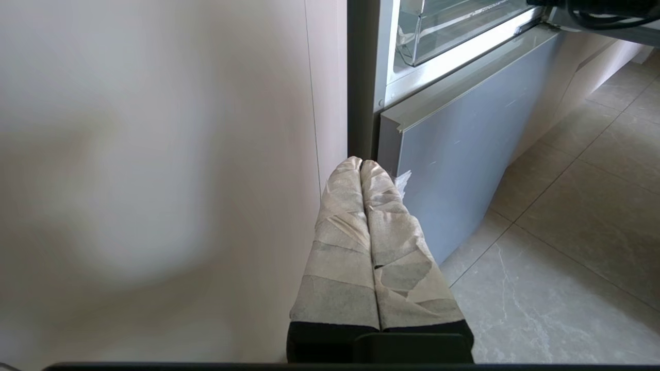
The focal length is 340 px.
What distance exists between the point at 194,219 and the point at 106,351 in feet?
0.73

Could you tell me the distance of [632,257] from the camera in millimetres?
1228

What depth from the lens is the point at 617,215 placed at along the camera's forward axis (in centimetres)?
135.5

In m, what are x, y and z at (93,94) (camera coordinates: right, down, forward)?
(-0.199, -0.078, 0.285)

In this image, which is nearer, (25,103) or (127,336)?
(25,103)

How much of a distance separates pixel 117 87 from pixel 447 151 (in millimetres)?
561

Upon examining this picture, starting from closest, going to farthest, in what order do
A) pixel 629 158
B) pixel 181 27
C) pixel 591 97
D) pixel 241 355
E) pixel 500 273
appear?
1. pixel 181 27
2. pixel 241 355
3. pixel 500 273
4. pixel 629 158
5. pixel 591 97

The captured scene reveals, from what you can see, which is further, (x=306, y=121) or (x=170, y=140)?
(x=306, y=121)

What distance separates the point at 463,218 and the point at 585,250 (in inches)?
23.12

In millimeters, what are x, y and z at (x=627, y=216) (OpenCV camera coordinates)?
(1186, 114, 1350)

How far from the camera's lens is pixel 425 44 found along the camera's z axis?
0.54 meters

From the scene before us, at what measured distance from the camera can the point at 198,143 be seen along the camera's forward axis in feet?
1.24

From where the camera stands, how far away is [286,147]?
0.48 m

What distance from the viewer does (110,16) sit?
26.5 cm

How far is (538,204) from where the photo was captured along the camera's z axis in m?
1.39

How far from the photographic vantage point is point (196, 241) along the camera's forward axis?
18.00 inches

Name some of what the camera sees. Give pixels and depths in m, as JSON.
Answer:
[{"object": "floor tiles", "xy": [567, 247], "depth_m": 1.261}]

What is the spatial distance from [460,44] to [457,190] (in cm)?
36.7
